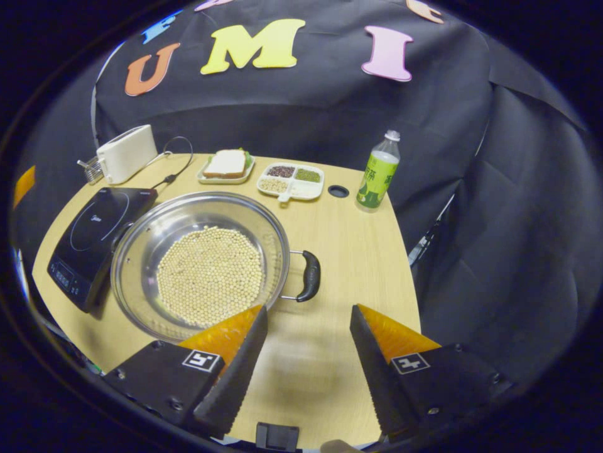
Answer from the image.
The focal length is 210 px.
more distant: point (263, 179) or point (383, 187): Point (263, 179).
point (288, 324) depth estimate: 25.0 centimeters.
estimated depth of point (164, 304): 23.3 centimeters.
